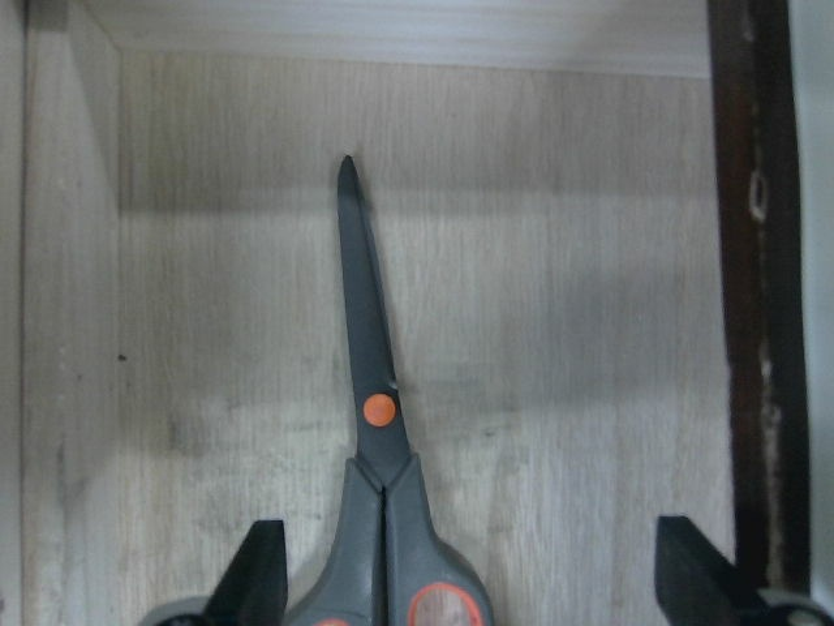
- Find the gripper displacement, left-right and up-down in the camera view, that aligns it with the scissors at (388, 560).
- 0.022 m to the left, 0.021 m down
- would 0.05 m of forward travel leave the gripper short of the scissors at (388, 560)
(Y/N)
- N
